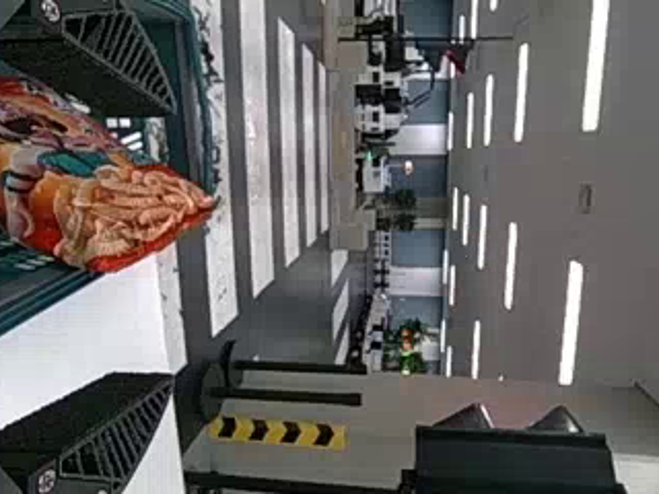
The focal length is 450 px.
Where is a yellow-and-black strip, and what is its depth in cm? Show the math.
Position in the image: (307, 435)
Edges: (210, 426), (344, 438)
Span in pixels = sqrt((344 - 210)^2 + (438 - 426)^2) = 135 px
Actual span ≈ 77.7 cm
Distance = focal length * actual span / span in pixels = 450 * 77.7 / 135 = 259.0 cm
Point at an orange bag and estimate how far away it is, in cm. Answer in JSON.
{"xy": [95, 208], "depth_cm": 28.4}
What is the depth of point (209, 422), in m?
2.555
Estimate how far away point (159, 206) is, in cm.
32.6
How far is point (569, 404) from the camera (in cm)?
276.2
